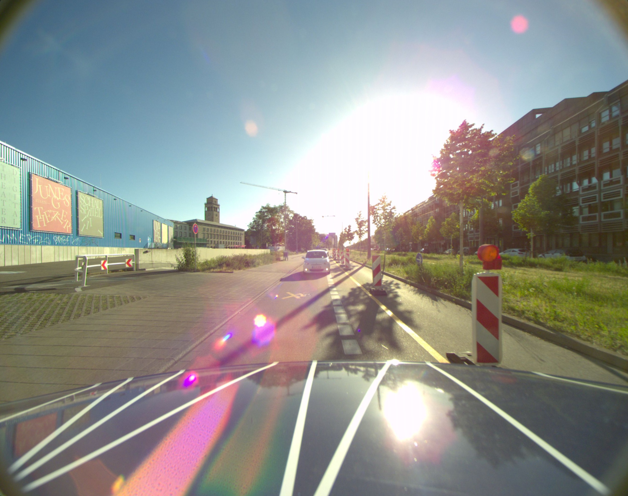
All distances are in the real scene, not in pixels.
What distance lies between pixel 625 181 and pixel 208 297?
150 feet

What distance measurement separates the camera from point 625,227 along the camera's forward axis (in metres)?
25.7

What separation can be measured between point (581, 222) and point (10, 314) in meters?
50.7

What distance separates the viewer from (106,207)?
26261 millimetres

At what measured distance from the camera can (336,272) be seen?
49.0ft

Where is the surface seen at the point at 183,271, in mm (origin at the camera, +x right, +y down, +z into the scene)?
(-8078, 1298, 13528)

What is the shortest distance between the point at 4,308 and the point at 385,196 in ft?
62.8

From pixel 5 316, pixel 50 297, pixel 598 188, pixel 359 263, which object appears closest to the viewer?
pixel 5 316

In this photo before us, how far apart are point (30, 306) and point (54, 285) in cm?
502

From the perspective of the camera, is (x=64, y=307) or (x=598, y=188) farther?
(x=598, y=188)

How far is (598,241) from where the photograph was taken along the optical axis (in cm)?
2932

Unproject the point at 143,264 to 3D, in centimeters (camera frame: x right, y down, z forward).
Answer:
(-1207, 99, 1552)

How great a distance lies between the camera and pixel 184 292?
7855mm

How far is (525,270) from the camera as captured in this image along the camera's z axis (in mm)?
14576

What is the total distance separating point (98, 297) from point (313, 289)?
7099 millimetres

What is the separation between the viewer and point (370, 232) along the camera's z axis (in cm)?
2363

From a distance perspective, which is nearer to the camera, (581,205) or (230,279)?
(230,279)

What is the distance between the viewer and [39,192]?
55.9ft

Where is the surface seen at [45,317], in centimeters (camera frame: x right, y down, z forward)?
(-608, 152, 497)

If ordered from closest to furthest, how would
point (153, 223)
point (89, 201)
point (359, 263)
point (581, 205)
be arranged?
point (359, 263) < point (89, 201) < point (581, 205) < point (153, 223)

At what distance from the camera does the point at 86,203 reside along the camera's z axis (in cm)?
2255

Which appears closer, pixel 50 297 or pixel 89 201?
pixel 50 297

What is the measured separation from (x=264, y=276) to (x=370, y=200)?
15.5 meters
